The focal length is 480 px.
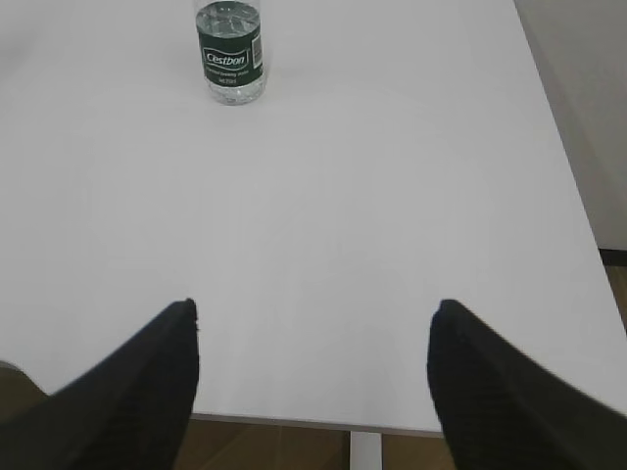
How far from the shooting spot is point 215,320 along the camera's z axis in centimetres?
33.8

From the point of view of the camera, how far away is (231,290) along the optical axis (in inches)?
13.88

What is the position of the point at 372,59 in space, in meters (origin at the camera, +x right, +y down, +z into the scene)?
(0.063, -0.175, 0.534)

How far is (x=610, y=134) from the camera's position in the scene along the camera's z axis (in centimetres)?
84.3

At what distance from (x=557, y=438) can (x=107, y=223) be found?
0.377 m

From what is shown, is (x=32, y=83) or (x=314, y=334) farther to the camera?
(x=32, y=83)

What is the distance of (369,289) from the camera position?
35.8 centimetres

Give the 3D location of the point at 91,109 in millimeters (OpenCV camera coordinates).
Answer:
(-215, -104, 464)

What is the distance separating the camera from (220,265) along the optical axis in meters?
0.365

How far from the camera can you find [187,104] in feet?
1.565

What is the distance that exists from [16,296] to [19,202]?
89mm

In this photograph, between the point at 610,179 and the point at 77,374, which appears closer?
the point at 77,374

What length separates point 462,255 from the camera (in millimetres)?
381

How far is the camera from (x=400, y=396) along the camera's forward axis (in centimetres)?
31.4

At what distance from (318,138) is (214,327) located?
206 millimetres

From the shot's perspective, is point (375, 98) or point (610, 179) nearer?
point (375, 98)

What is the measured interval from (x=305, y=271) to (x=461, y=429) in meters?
0.269

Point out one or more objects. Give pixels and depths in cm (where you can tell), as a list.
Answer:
- white table leg [363,451]
- bottle [229,51]: 42.5 cm
